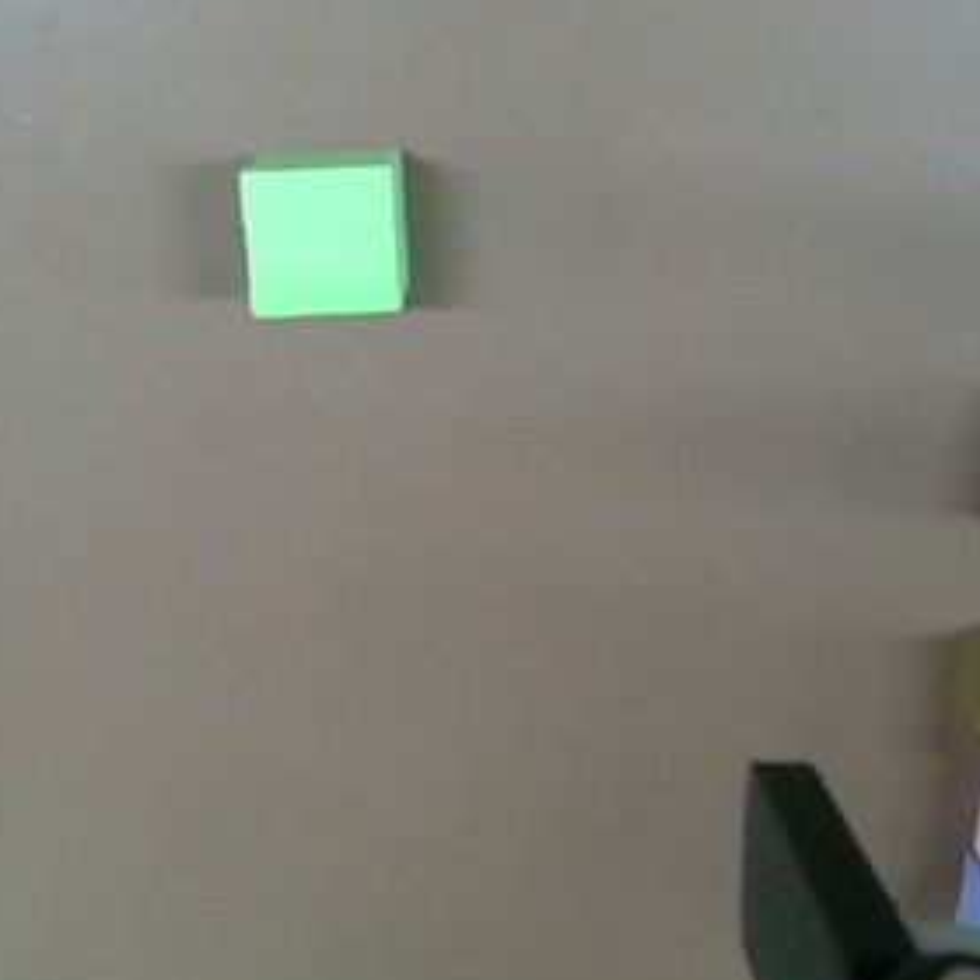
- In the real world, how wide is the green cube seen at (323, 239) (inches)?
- About 2.6 in.
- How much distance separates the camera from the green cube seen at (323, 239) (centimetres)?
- About 54.2 cm.
